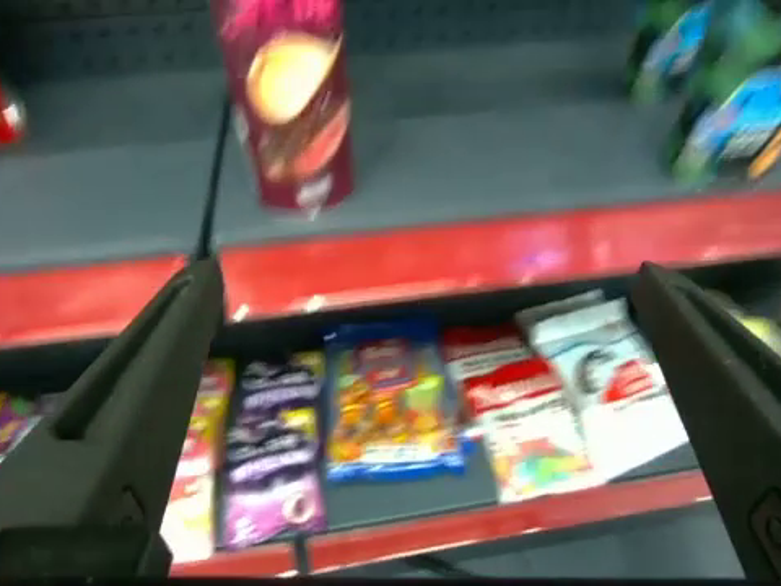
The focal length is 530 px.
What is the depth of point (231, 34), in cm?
25.3
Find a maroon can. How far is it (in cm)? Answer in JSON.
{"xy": [282, 34], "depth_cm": 24.8}
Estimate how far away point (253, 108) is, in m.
0.27
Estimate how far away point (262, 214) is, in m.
0.32
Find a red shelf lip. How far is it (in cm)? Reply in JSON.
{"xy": [318, 274], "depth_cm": 30.1}
